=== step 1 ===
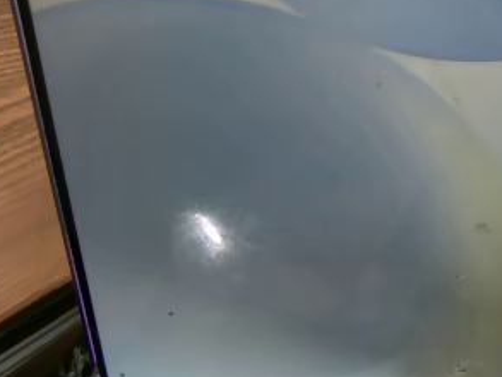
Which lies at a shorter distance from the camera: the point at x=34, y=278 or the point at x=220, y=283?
point at x=220, y=283
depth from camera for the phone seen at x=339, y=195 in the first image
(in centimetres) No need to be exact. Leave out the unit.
8
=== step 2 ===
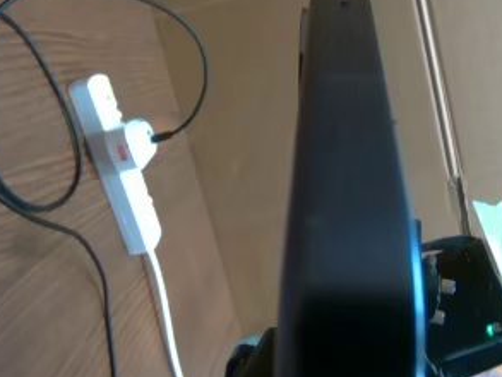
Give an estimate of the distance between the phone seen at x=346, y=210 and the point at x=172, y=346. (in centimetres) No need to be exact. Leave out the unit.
68
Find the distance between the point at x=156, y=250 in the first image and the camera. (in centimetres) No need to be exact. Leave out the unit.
9
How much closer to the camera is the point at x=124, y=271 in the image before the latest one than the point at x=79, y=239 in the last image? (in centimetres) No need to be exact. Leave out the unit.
47
